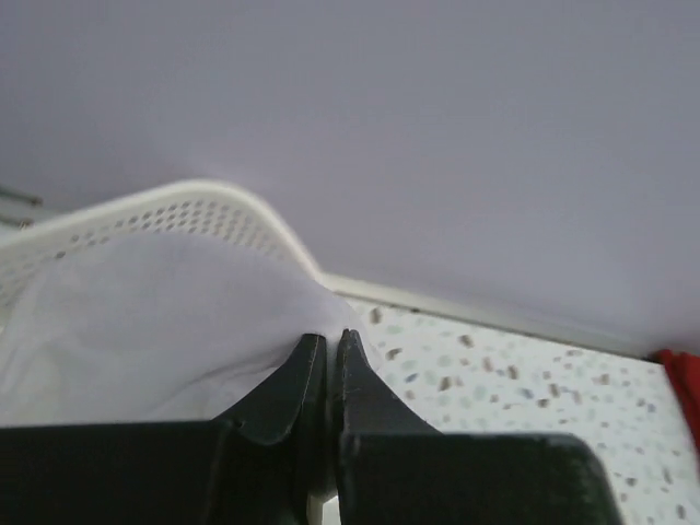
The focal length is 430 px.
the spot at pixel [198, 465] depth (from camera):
3.2 centimeters.
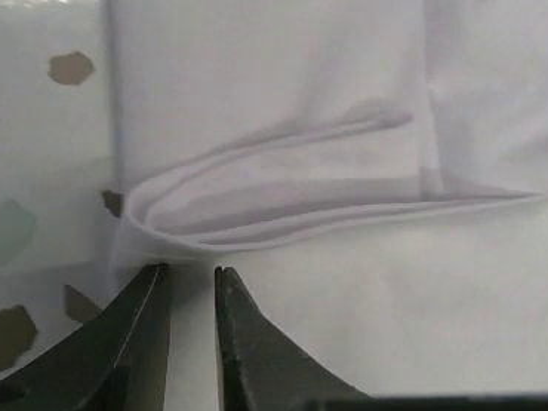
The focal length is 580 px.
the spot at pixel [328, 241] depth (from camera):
17.4 centimeters.
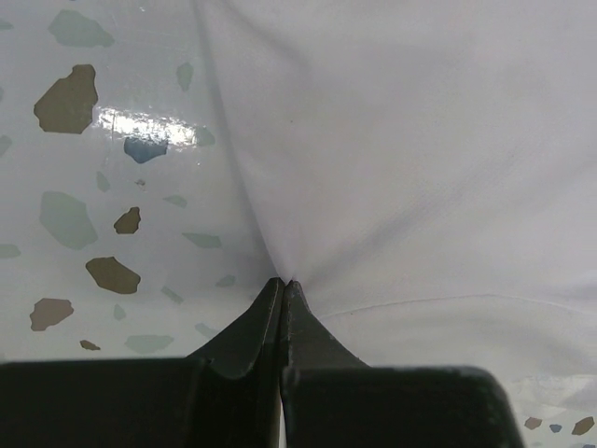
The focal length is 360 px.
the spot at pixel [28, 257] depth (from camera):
13.7 centimeters.
